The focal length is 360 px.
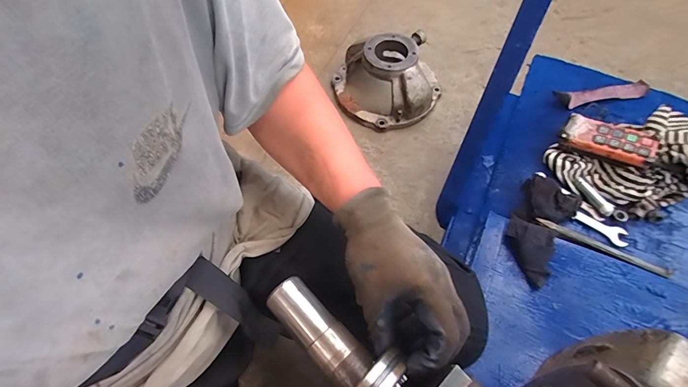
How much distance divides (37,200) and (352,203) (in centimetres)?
22.9

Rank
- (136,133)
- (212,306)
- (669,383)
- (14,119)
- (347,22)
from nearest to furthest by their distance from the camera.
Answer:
(14,119) → (136,133) → (669,383) → (212,306) → (347,22)

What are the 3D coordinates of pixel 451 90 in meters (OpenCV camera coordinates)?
(0.343, -0.329, 1.143)

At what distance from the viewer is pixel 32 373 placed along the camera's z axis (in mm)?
231

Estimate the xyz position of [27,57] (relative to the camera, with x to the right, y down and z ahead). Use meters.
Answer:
(-0.144, -0.062, 0.162)

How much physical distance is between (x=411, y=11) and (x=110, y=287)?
1.377 metres

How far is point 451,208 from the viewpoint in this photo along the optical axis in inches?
28.05

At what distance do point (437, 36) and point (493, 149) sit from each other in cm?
67.9

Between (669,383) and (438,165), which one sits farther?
(438,165)

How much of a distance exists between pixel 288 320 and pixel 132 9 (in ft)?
0.941

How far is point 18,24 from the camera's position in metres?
0.157

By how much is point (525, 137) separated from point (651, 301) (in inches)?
14.78

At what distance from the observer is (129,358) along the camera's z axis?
325 mm

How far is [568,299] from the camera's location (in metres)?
0.608

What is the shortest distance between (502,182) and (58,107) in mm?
726

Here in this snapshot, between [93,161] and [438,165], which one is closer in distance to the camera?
[93,161]

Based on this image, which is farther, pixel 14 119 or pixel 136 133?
pixel 136 133

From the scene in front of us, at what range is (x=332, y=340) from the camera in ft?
1.135

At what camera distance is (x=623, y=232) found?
674 mm

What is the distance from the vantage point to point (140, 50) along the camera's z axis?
0.211 m

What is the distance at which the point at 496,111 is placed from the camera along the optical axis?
64.4cm

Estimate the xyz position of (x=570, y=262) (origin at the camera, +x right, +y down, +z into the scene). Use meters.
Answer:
(0.397, 0.120, 0.627)

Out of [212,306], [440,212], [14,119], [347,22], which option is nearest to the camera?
[14,119]
